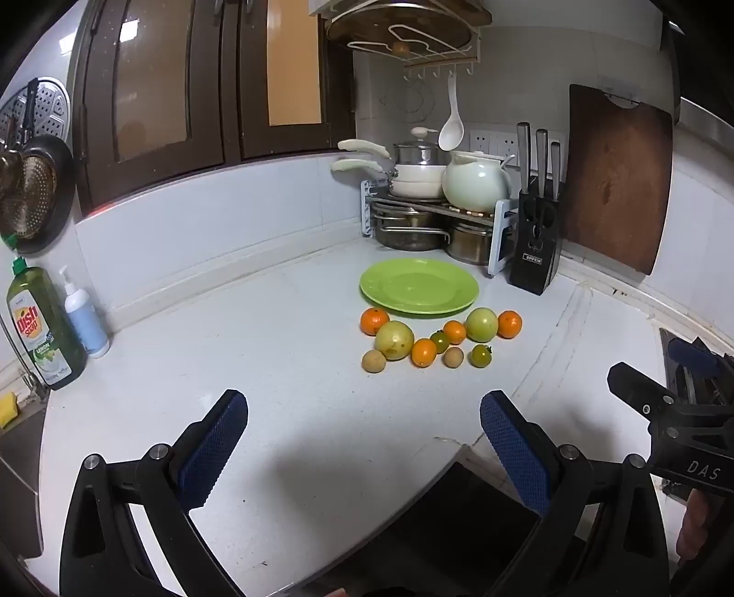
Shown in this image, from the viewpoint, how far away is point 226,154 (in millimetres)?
531

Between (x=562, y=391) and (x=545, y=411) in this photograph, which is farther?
(x=562, y=391)

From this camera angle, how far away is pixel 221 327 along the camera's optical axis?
1.443 feet

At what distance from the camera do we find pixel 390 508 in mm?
200

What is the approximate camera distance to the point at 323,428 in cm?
27.9

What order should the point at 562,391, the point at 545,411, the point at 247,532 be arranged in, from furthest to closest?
the point at 562,391, the point at 545,411, the point at 247,532

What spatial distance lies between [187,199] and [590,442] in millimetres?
770

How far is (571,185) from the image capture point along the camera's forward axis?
0.470 metres

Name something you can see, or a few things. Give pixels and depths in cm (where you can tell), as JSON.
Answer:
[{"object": "pot rack", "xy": [498, 234], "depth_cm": 49.8}, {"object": "white counter", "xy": [284, 322], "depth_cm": 44.8}, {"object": "white pump bottle", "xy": [84, 317]}]

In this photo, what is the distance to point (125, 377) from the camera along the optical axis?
323 millimetres

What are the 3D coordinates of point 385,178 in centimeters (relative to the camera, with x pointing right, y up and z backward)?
(6.4, 39.2, -77.0)

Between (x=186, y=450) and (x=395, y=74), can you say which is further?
(x=395, y=74)

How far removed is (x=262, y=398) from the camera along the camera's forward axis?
312mm

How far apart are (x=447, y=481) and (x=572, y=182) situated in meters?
0.649

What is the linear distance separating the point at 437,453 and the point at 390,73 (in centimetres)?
87.2

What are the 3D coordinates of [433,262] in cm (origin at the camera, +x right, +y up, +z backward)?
(15.0, 10.5, -59.1)

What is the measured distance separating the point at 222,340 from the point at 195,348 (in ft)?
0.159

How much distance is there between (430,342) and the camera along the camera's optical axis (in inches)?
13.78
